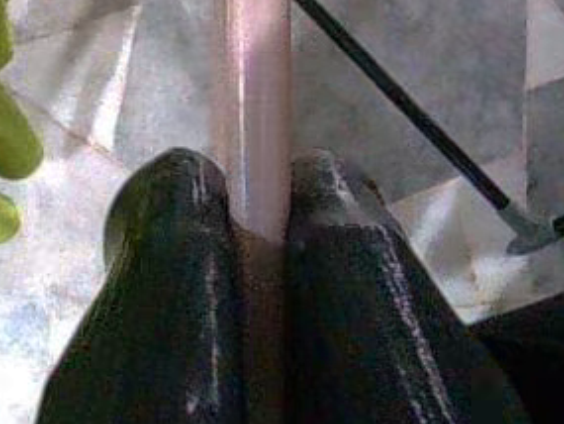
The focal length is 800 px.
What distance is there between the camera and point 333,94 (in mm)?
842

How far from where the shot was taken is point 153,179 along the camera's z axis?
81 mm

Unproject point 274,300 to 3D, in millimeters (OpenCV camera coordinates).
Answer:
(-1, 8, 78)

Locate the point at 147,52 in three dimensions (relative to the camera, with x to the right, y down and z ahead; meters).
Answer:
(-0.139, -0.164, 0.808)

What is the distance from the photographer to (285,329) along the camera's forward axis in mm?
77

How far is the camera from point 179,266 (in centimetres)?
6.8

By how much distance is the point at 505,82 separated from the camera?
0.904 m

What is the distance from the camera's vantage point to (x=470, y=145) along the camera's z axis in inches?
34.75

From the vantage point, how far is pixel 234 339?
0.065 m

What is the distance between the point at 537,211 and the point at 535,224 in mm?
23

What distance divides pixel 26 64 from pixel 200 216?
765 mm

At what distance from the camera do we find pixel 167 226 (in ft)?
0.238

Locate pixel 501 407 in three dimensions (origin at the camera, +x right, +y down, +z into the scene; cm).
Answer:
(1.6, 1.5, 6.5)

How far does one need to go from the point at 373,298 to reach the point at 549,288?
83.9cm

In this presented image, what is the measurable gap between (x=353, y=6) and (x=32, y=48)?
1.144ft

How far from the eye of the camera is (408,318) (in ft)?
0.222
